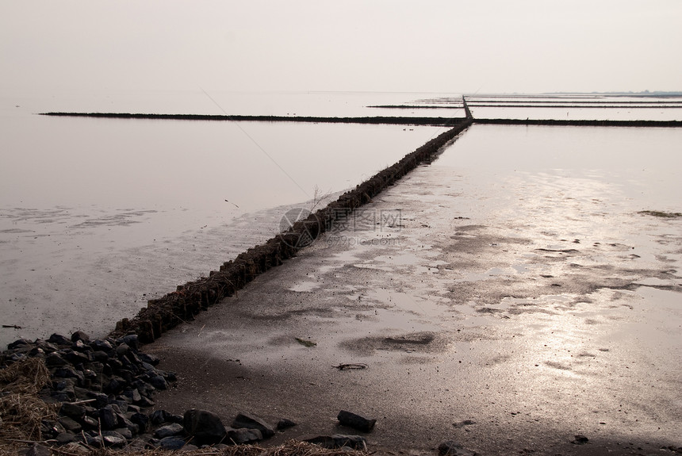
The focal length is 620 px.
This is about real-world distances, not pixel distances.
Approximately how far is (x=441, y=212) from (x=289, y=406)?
28.8 feet

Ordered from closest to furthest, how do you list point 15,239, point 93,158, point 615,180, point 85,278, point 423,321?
point 423,321 < point 85,278 < point 15,239 < point 615,180 < point 93,158

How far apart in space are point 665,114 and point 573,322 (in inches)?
2291

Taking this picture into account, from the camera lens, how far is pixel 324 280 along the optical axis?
8.44 m

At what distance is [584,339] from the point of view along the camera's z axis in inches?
252

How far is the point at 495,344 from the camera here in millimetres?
6258

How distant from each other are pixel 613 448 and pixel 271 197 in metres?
12.1

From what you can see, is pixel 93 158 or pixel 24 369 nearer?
pixel 24 369

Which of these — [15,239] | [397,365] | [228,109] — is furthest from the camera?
[228,109]

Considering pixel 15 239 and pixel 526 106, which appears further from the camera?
pixel 526 106

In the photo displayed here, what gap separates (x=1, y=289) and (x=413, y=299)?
532 cm

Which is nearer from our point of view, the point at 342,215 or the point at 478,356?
the point at 478,356

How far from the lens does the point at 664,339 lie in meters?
6.42

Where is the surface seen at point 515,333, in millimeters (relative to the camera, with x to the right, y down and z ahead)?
(1824, 1105, 6527)

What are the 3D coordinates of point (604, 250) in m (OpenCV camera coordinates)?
(4.17, 0.35, 9.86)

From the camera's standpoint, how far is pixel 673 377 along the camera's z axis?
5.54 meters

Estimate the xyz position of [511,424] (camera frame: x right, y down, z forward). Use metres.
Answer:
(1.30, 1.50, 4.74)

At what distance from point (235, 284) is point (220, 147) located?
20.8 metres

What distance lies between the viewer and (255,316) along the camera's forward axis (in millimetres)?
7078

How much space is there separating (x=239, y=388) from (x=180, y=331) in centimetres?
156

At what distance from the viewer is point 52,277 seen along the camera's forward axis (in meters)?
8.62

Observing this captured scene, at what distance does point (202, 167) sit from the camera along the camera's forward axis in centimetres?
2098

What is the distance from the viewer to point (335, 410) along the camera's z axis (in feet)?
16.4
